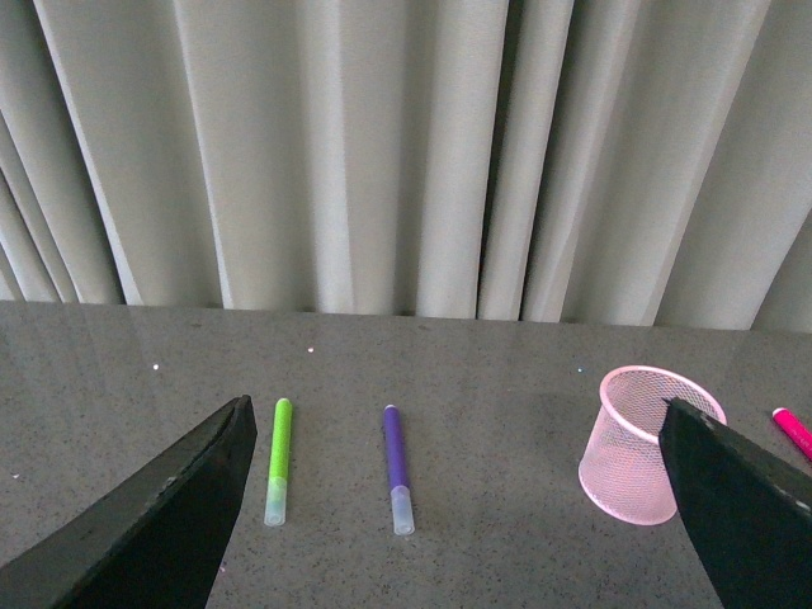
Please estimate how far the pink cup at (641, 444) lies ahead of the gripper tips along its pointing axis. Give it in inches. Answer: 7.4 in
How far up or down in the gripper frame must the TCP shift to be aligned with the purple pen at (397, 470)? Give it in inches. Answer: 10.3 in down
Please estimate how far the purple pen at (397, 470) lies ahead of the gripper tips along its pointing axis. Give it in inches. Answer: 9.0 in
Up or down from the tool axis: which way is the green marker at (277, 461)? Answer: down
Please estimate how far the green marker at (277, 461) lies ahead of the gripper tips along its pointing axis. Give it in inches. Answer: 9.1 in
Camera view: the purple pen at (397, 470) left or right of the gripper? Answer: left
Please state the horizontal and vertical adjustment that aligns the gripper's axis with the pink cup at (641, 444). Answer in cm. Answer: 16.1 cm to the right, 19.5 cm down
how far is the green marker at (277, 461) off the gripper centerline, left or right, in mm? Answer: 118 mm to the left
